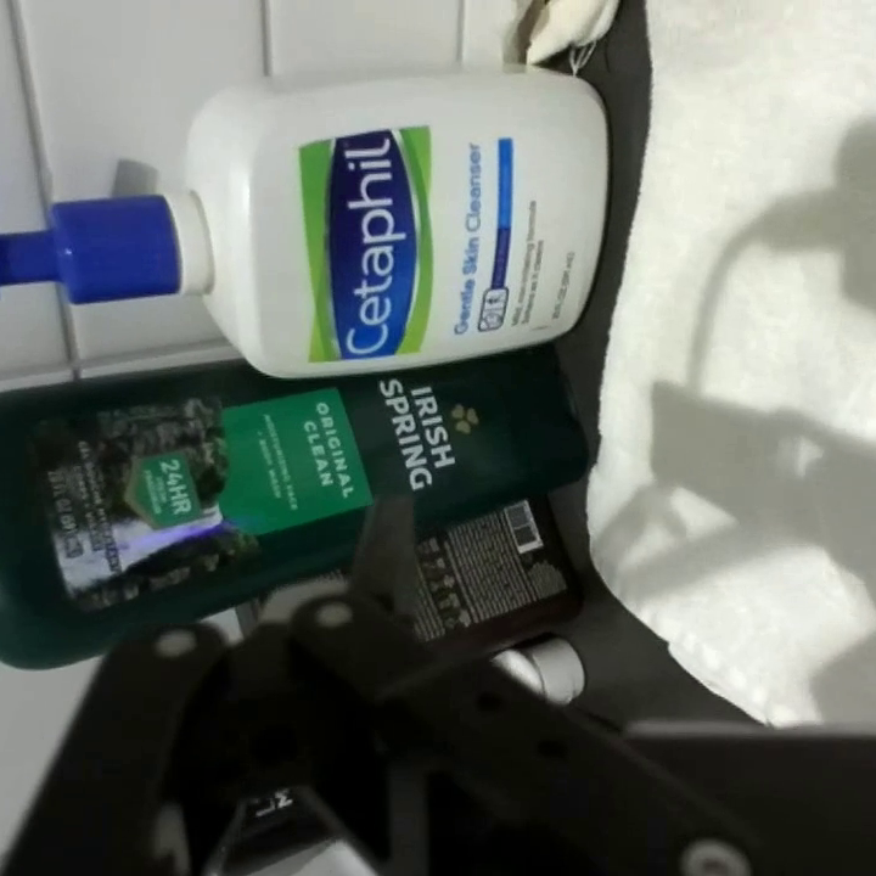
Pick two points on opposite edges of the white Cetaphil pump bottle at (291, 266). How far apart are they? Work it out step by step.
True size: about 9.1 cm
Endpoints: (284, 85), (296, 376)
Size in pixels = sqrt((296 - 284)^2 + (376 - 85)^2) = 291 px
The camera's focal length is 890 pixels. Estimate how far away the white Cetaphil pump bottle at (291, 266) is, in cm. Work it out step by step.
Depth = focal length * true size / size in pixels = 890 * 9.1 / 291 = 27.8 cm
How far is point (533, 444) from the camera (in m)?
0.359
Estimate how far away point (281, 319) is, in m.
0.281
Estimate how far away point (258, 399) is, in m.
0.310
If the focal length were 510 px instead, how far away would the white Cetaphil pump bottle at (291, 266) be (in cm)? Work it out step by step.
Depth = focal length * true size / size in pixels = 510 * 9.1 / 291 = 15.9 cm
